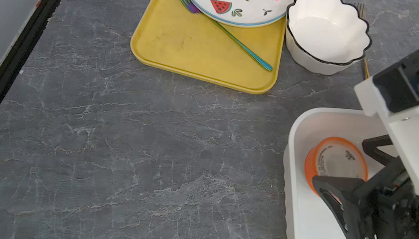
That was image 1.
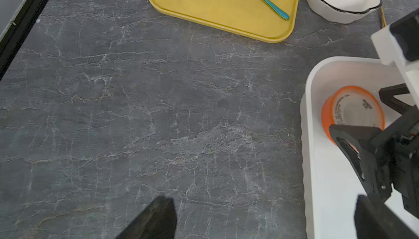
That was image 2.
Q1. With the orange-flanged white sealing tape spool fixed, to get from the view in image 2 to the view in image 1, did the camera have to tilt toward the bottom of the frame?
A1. no

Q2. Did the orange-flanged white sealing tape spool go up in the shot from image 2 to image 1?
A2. no

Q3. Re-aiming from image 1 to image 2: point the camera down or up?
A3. down

